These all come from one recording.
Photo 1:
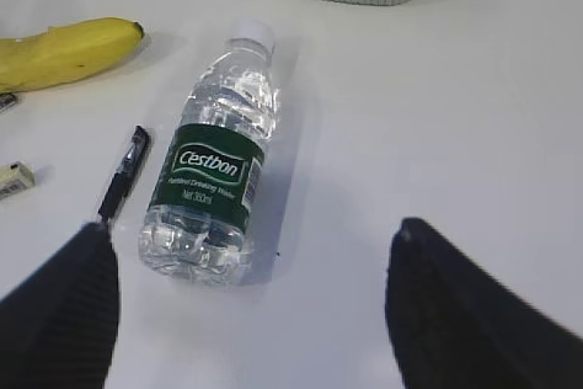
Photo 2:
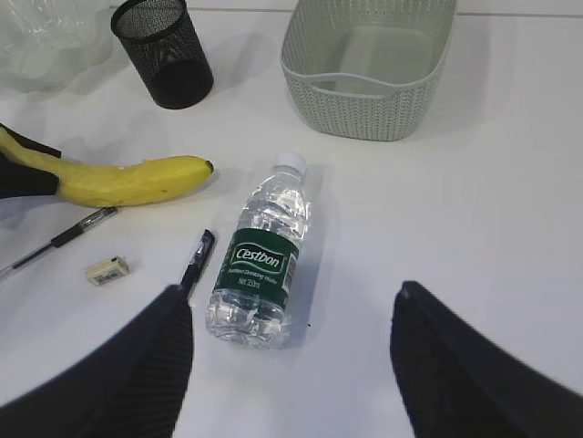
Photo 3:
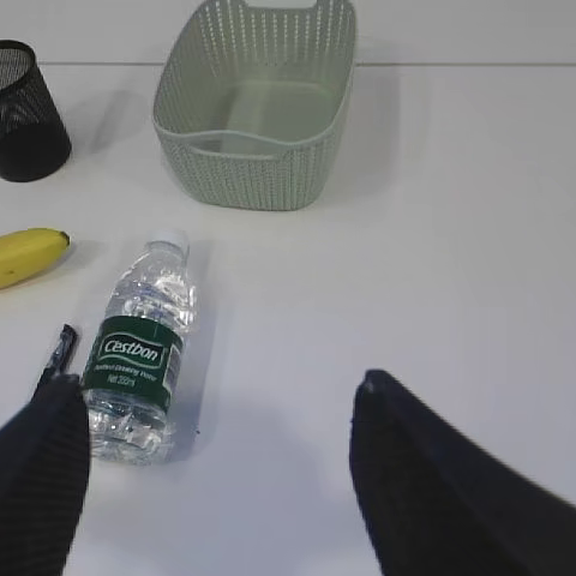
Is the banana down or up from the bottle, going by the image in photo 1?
Up.
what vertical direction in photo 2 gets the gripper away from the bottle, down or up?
Up.
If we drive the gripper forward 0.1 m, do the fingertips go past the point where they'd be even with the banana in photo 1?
No.
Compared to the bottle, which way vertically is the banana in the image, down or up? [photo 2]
Up.
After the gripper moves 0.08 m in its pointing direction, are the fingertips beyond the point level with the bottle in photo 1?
No.
